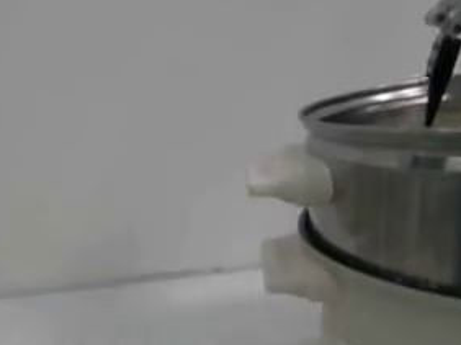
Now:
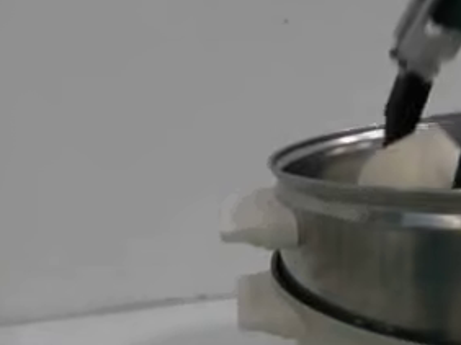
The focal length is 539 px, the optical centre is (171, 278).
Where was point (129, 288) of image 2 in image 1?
[143, 259]
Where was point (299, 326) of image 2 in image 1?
[331, 286]
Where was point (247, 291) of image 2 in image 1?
[273, 254]
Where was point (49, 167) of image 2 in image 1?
[61, 133]
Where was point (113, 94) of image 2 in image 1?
[127, 56]
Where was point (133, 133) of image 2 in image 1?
[147, 97]
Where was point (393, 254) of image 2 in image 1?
[438, 203]
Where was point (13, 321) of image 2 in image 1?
[24, 292]
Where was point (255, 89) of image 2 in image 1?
[276, 50]
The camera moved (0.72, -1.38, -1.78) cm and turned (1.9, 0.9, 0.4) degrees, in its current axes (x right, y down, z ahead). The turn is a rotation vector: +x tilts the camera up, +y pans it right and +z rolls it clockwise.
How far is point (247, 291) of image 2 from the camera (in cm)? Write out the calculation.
In image 1: (273, 254)
Lens distortion: small
Corrected for the turn = (273, 254) rotated by (-1.9, -0.9, -0.4) degrees = (264, 271)
Parallax in y = 271 − 291 = -20 px
Pixels from centre = 271 − 278 = -7 px
Depth = (focal length × move down − pixels from centre × move ahead) ÷ parallax = (539 × (-1.38) − (-7) × (-1.78)) ÷ (-20) = (-743.82 − 12.46) ÷ (-20) = -756.28 ÷ (-20) = 37.8 cm
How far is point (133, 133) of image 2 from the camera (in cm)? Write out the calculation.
In image 1: (147, 97)
Lens distortion: small
Corrected for the turn = (147, 97) rotated by (-1.9, -0.9, -0.4) degrees = (138, 117)
Parallax in y = 117 − 133 = -16 px
Pixels from centre = 117 − 278 = -161 px
Depth = (focal length × move down − pixels from centre × move ahead) ÷ parallax = (539 × (-1.38) − (-161) × (-1.78)) ÷ (-16) = (-743.82 − 286.58) ÷ (-16) = -1030.4 ÷ (-16) = 64.4 cm
